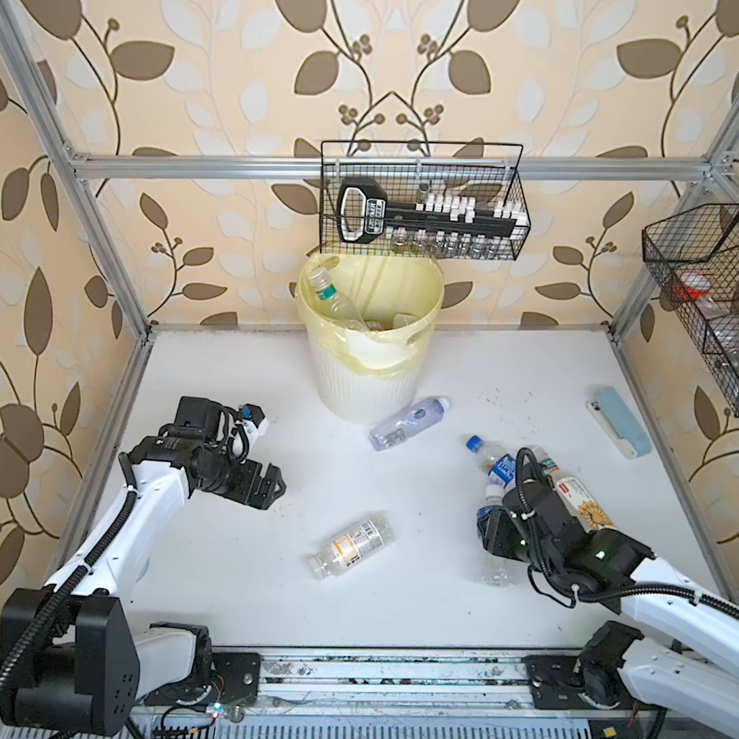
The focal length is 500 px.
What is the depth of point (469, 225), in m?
0.830
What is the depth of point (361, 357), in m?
0.863
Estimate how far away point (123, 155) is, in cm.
93.4
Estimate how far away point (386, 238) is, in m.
0.875
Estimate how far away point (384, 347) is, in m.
0.826
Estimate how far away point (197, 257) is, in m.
1.107
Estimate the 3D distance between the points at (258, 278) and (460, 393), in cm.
52.6
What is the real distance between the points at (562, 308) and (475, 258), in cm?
42.0
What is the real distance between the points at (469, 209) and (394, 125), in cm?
21.3
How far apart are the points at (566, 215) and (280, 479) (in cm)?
77.5
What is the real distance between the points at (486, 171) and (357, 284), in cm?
32.4
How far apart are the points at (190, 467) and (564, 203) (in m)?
0.861
